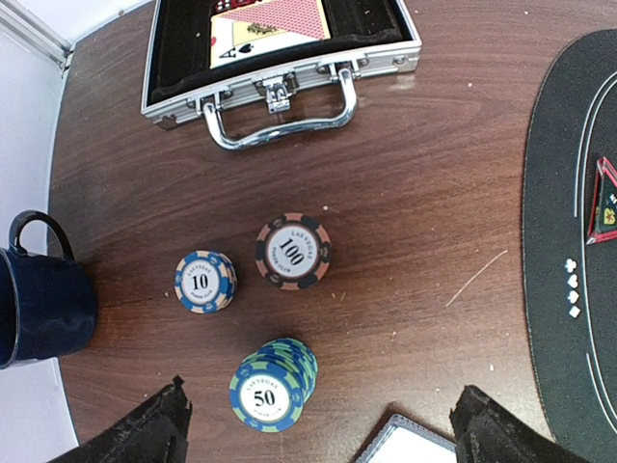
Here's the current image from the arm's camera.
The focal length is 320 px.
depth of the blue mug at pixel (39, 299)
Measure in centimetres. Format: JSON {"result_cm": 16.3}
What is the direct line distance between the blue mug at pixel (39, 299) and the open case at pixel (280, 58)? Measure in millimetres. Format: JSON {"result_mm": 233}
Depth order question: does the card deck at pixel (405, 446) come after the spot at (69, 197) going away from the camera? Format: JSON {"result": false}
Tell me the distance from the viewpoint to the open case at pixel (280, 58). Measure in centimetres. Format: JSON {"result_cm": 19.3}
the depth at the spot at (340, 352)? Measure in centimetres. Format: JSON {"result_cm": 19.6}
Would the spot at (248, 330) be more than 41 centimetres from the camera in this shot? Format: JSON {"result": false}
